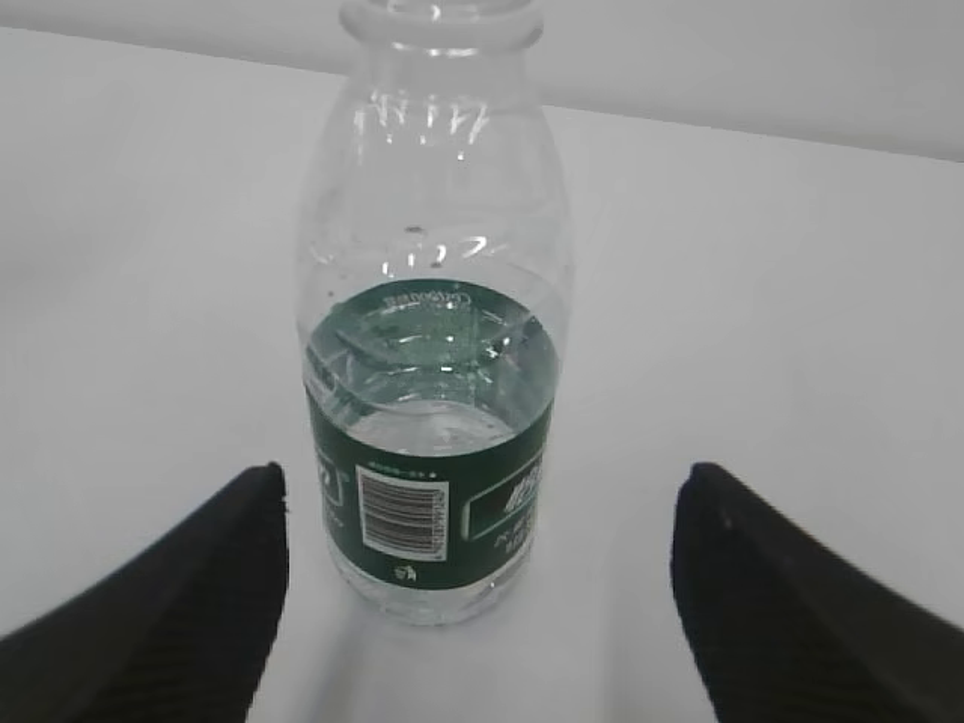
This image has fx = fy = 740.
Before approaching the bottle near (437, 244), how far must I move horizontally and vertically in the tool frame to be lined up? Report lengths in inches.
Left 0.6 inches, down 1.2 inches

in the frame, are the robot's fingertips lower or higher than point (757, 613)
Higher

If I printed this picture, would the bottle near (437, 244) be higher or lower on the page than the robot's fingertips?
Higher

